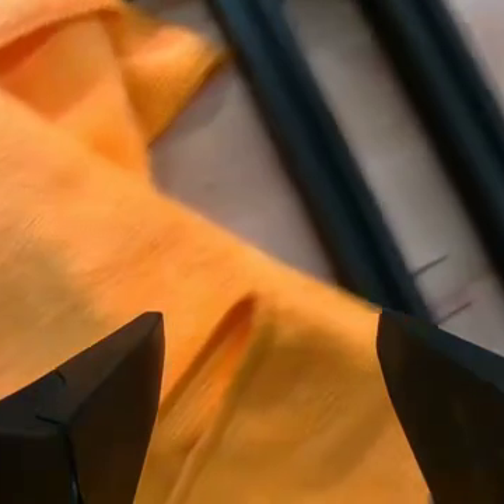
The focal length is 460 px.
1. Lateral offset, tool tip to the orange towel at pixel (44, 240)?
left by 6.7 cm
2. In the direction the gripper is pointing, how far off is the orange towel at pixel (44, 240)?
roughly 3.2 cm
